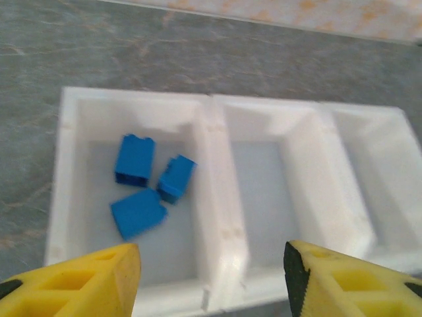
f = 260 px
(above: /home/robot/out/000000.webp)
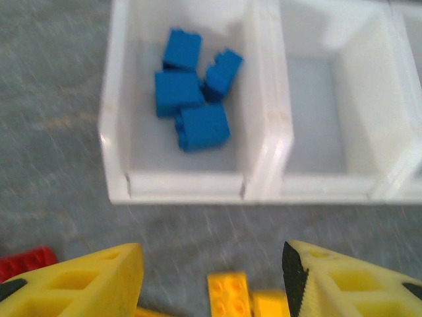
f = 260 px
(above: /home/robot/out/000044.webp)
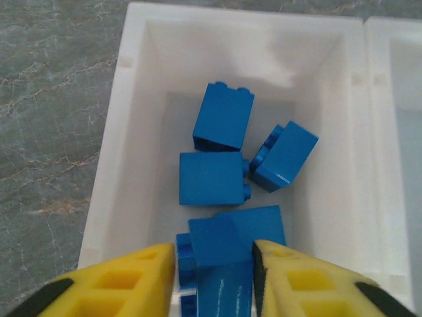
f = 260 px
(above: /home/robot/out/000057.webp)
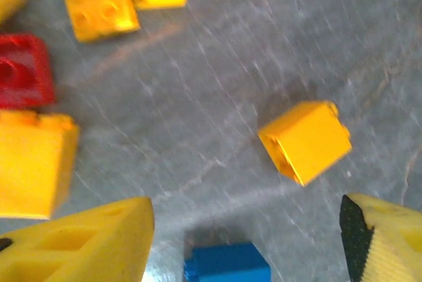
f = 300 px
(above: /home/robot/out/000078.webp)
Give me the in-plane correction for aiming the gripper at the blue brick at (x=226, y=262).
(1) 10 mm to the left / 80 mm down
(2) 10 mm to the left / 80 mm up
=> (1)
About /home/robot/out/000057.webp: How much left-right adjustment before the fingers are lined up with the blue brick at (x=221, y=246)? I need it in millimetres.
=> 4 mm to the right.
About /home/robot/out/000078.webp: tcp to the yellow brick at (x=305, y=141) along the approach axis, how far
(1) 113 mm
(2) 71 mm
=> (2)
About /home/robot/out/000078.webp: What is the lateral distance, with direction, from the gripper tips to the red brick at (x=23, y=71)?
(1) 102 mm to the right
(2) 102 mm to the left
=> (2)
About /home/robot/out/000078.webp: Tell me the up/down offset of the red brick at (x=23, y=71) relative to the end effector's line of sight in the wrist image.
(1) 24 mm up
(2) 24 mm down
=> (1)
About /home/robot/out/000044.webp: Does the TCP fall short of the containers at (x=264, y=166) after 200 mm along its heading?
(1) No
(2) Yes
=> (1)
